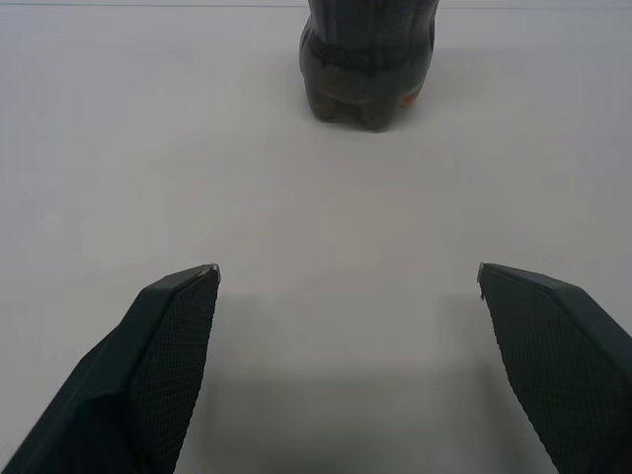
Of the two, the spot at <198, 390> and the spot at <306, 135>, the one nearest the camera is the spot at <198, 390>.
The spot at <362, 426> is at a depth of 0.094 meters.
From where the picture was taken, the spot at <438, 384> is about 0.097 meters away.
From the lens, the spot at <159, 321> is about 0.068 meters away.
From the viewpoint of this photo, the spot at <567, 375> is 0.068 meters away.
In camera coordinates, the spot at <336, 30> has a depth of 0.127 meters.
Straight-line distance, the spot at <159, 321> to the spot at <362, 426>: 0.056 meters.
